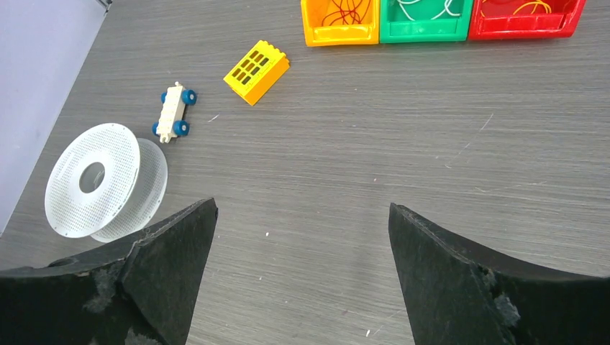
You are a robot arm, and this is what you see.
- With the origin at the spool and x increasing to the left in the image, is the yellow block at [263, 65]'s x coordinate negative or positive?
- negative
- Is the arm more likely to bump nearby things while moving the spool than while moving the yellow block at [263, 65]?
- yes
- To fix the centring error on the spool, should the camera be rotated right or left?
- left
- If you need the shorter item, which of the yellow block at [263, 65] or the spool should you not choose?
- the spool
